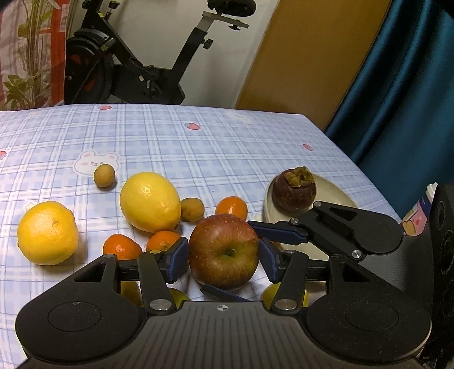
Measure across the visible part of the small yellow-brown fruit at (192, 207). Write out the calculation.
Actual span ~ 2.5 cm
Endpoints: (192, 222), (193, 198)
Apparent span = sqrt((193 - 192)**2 + (222 - 198)**2) = 24 px
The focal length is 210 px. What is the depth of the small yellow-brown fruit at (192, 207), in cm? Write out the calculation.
Distance from the camera = focal length * actual span / apparent span = 210 * 2.5 / 24 = 21.9 cm
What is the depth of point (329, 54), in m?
0.486
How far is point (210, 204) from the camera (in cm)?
25.5
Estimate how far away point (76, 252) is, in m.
0.160
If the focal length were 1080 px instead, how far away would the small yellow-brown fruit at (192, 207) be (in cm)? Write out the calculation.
Distance from the camera = focal length * actual span / apparent span = 1080 * 2.5 / 24 = 112.5 cm
